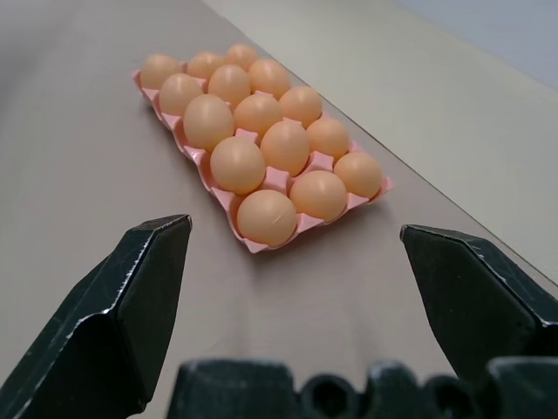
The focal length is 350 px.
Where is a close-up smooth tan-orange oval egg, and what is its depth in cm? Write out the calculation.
Location: (159, 67)
Opposite edges: (140, 83), (173, 58)
Size in the image = sqrt((173 - 140)**2 + (83 - 58)**2) = 41 px
Physical size ~ 4.0 cm
Depth = focal length * physical size / size in the image = 350 * 4.0 / 41 = 34.1 cm
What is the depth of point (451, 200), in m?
0.314
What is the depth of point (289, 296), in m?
0.224
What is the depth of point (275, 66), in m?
0.343
